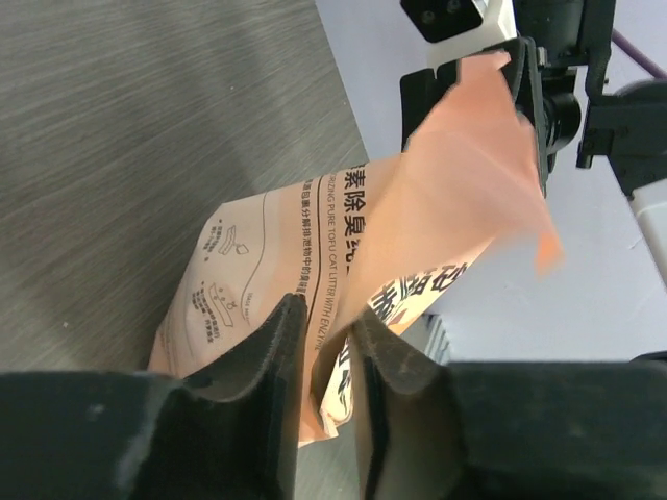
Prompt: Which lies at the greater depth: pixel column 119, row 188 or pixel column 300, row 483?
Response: In terms of distance to the camera, between pixel column 119, row 188 and pixel column 300, row 483 the larger belongs to pixel column 300, row 483.

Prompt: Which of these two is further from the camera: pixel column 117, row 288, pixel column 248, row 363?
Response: Out of pixel column 117, row 288 and pixel column 248, row 363, the one further from the camera is pixel column 117, row 288.

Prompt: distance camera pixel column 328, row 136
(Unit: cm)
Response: From the lens, pixel column 328, row 136 is about 49.4 cm away.

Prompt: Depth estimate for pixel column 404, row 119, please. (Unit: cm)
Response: The estimated depth of pixel column 404, row 119 from the camera is 26.8 cm.

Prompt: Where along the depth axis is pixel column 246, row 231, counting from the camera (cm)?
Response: The scene depth at pixel column 246, row 231 is 23.2 cm.

